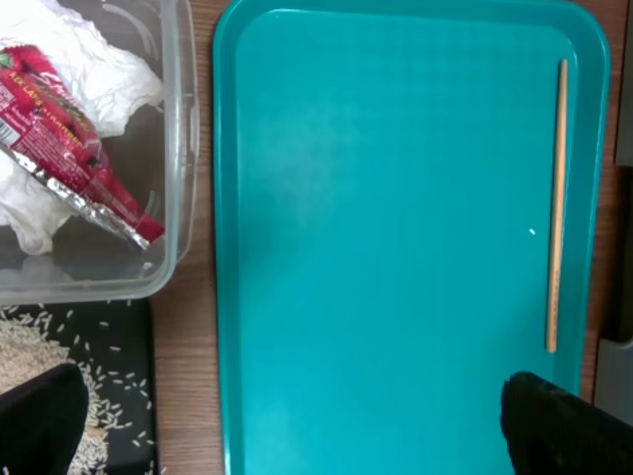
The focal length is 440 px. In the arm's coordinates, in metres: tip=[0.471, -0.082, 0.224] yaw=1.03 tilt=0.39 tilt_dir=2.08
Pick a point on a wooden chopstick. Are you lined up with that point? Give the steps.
Wooden chopstick: pixel (558, 188)
Going straight down, the gripper lands at: (232, 245)
Error right in the picture ≈ 0.262 m
Error up in the picture ≈ 0.042 m
Picture right, in the arm's axes = (cos(yaw), sin(yaw)) = (cos(1.03), sin(1.03)) = (0.515, 0.857)
Picture up, in the arm's axes = (-sin(yaw), cos(yaw)) = (-0.857, 0.515)
Move = error right × picture right + error up × picture up = 0.262 × (0.515, 0.857) + 0.042 × (-0.857, 0.515) = (0.099, 0.246) m
Goal = tip + move = (0.471, -0.082) + (0.099, 0.246) = (0.570, 0.164) m
Distance to move = √(0.099² + 0.246²) = 0.265 m
Lined up (within 0.02 m)? 0.265 ≥ 0.02, so no
